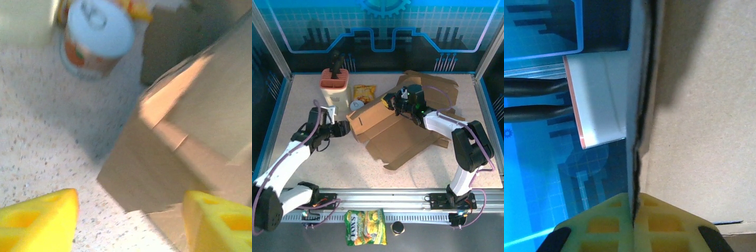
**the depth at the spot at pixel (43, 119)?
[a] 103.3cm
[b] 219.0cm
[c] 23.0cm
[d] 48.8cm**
[c] 23.0cm

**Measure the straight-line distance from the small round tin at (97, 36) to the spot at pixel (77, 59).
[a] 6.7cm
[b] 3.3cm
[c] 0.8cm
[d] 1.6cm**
[b] 3.3cm

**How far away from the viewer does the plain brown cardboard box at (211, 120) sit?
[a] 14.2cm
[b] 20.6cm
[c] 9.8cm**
[c] 9.8cm

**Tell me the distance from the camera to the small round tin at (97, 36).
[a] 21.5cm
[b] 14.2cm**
[a] 21.5cm

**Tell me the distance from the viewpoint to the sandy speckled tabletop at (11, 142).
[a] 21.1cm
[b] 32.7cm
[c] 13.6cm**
[a] 21.1cm

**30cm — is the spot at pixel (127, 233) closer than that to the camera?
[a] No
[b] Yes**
[b] Yes

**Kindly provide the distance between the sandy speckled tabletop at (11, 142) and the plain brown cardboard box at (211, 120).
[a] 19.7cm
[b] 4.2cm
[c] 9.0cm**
[a] 19.7cm

